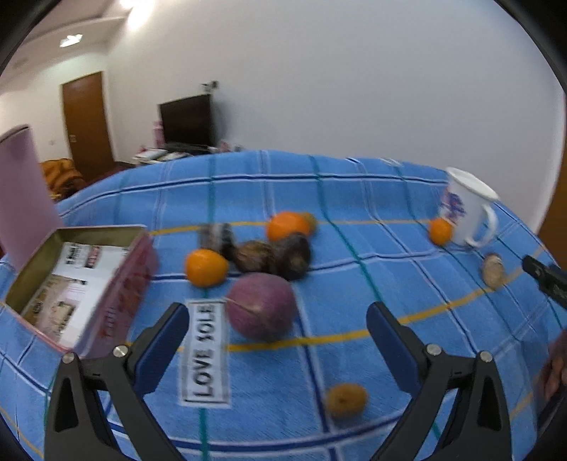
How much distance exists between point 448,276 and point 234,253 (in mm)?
246

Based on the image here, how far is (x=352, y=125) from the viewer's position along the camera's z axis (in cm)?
106.3

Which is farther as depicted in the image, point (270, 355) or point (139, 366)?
point (270, 355)

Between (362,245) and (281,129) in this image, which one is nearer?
(362,245)

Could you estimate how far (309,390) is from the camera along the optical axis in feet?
0.392

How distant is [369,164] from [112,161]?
15.030ft

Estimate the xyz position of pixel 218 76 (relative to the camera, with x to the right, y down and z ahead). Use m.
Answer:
(-0.469, -1.320, 1.299)

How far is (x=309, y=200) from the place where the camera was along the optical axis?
0.993 ft

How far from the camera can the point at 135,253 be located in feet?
0.559

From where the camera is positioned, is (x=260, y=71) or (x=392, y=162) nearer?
(x=392, y=162)

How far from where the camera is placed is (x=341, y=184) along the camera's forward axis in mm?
306

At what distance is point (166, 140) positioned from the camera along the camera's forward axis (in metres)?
1.797

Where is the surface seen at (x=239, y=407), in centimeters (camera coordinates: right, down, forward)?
(-2.5, 10.7, 11.0)

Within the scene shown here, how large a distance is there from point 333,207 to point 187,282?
21.8cm

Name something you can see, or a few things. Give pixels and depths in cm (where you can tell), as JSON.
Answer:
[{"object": "blue cloth", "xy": [371, 283], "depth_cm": 19.4}, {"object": "purple round vegetable", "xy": [260, 304], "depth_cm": 12.8}, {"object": "open tin", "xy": [82, 280]}]

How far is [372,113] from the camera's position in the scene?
3.158 feet

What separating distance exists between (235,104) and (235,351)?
169.7 cm

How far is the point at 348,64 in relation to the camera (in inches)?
33.69
